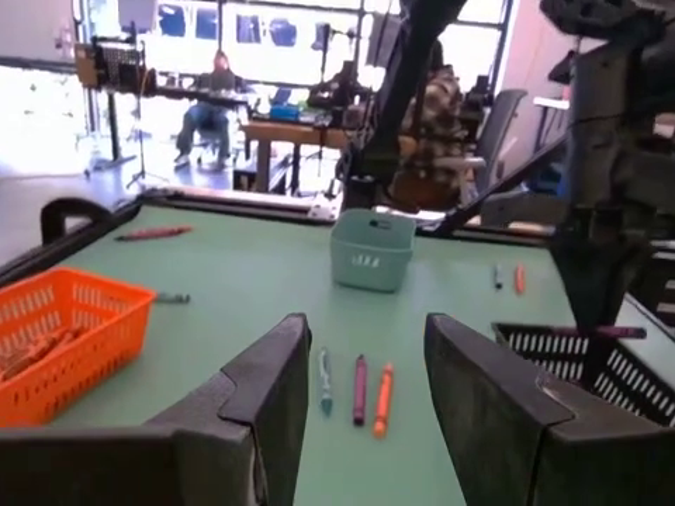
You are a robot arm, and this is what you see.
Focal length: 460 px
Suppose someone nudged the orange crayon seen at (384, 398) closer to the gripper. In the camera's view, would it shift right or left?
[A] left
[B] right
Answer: A
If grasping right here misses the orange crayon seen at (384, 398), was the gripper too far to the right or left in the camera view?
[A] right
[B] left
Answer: B
